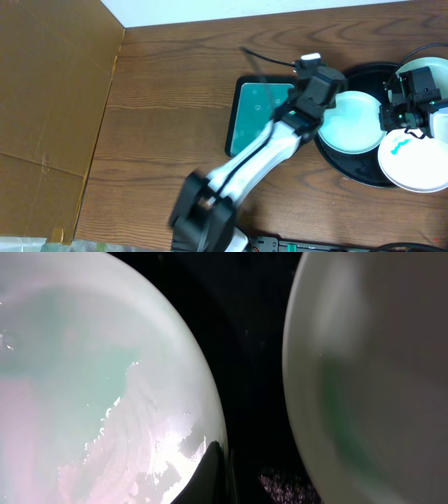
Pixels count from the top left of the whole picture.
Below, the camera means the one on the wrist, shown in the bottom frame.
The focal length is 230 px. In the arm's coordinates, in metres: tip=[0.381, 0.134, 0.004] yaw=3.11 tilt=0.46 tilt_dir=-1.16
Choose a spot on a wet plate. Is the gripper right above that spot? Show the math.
Wet plate: at (83, 392)
Going straight down, the gripper lands at: (226, 452)
Offset right in the image ≈ -0.079 m
Offset up in the image ≈ 0.026 m
Image right, in the arm's axes = (cos(yaw), sin(yaw)) = (cos(3.11), sin(3.11)) = (-1.000, 0.032)
Image up, in the arm's axes = (-sin(yaw), cos(yaw)) = (-0.032, -1.000)
Move = offset right · image right + offset up · image up = -0.079 · (-1.000, 0.032) + 0.026 · (-0.032, -1.000) = (0.078, -0.029) m
New position = tip + move = (0.381, 0.134) + (0.078, -0.029) = (0.459, 0.105) m
Distance to move = √(0.078² + (-0.029)²) = 0.083 m
Lined up (within 0.02 m)? 0.083 ≥ 0.02, so no
